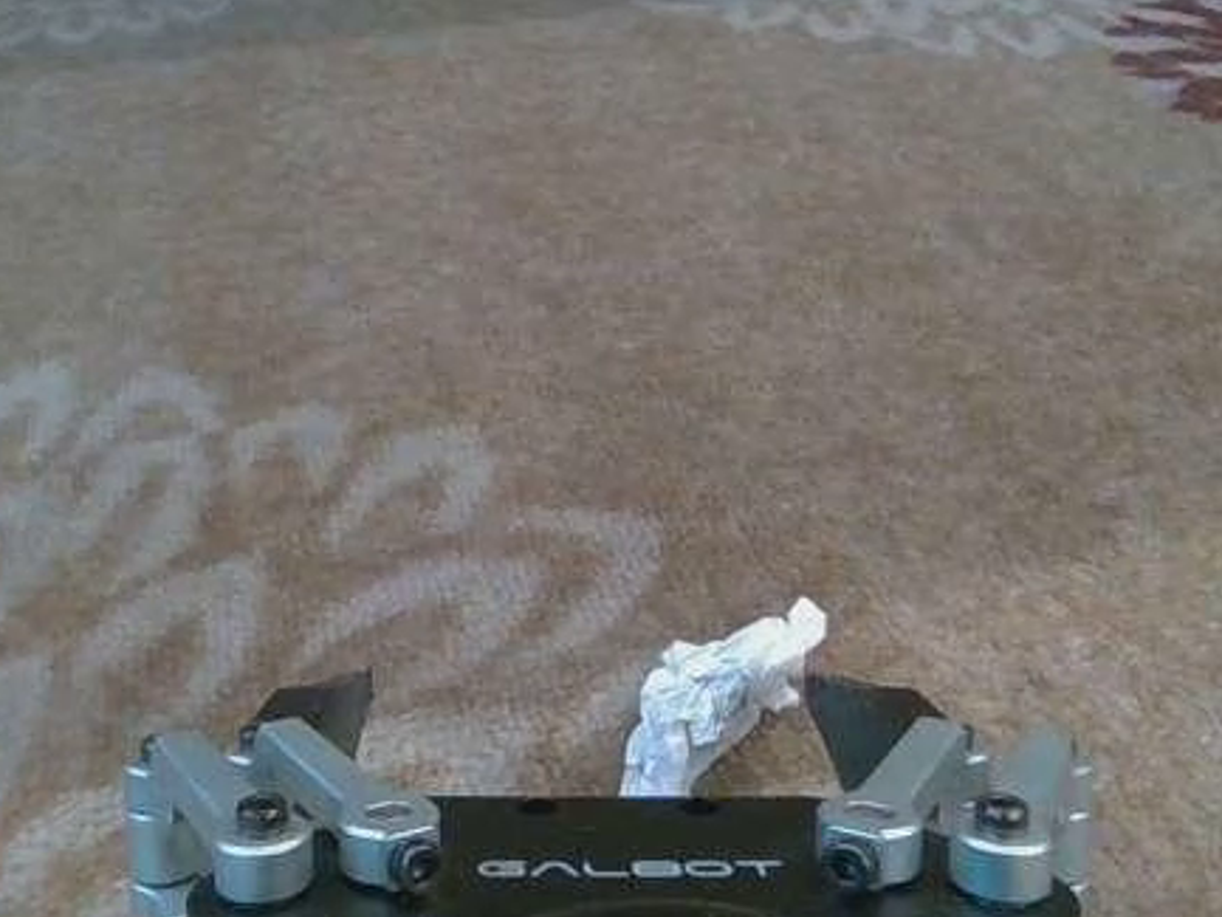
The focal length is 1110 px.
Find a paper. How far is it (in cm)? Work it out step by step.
Position in the image: (709, 692)
Edge pixels: (673, 644), (746, 730)
Apparent span = sqrt((746 - 673)^2 + (730 - 644)^2) = 113 px
Real span ≈ 2.4 cm
Depth = focal length * real span / apparent span = 1110 * 2.4 / 113 = 23.6 cm
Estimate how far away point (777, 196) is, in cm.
41.9
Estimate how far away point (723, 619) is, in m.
0.26
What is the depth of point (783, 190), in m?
0.42
